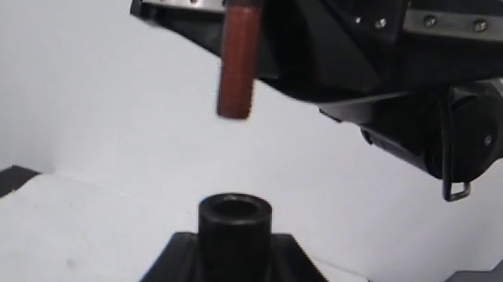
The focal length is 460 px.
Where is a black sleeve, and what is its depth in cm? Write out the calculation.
Position in the image: (234, 260)
Opposite edges: (201, 272), (266, 272)
Apparent size = 266 - 201 = 65 px
Physical size ~ 1.5 cm
Depth = focal length * physical size / apparent size = 460 * 1.5 / 65 = 10.6 cm
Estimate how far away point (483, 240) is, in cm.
66.6
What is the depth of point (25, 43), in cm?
74.6
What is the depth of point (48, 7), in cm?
71.3
